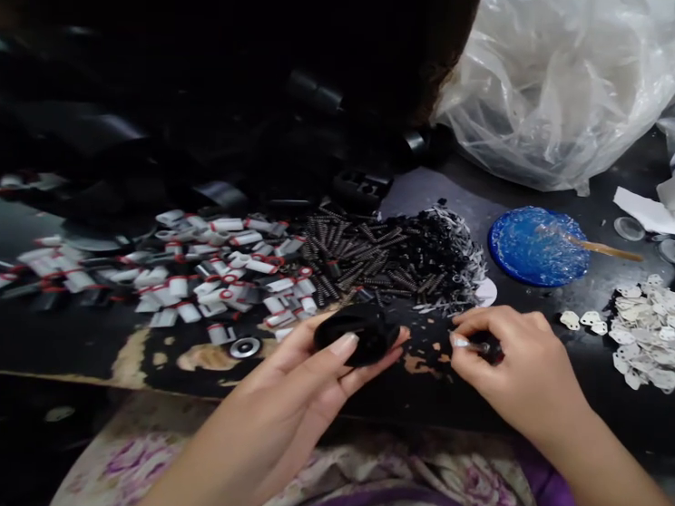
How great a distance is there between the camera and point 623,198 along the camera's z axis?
300mm

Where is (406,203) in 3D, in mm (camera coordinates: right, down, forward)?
(66, -71, 314)

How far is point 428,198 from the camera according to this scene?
318 mm

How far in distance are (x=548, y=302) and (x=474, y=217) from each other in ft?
0.496

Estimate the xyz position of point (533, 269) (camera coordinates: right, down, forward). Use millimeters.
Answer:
(188, 27, 259)

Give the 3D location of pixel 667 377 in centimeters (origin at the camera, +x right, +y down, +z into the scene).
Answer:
(30.3, 17.5, 19.5)

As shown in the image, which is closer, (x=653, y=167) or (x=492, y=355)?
(x=492, y=355)

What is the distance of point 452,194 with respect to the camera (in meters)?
0.318

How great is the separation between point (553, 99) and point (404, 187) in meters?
0.208

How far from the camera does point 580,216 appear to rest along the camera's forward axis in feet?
0.981

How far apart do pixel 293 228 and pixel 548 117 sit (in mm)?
284

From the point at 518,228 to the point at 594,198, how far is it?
181 millimetres

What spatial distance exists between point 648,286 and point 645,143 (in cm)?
42.8

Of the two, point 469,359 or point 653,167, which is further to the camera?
point 653,167

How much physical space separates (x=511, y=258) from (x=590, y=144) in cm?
18.4

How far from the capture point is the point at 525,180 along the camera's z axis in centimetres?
29.1

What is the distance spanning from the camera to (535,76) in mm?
284

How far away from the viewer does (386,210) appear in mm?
313

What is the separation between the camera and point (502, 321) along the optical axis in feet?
0.621

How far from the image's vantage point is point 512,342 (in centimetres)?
17.7

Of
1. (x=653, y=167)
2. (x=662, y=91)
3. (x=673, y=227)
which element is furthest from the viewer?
(x=653, y=167)

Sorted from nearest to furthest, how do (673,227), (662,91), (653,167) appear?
(662,91), (673,227), (653,167)
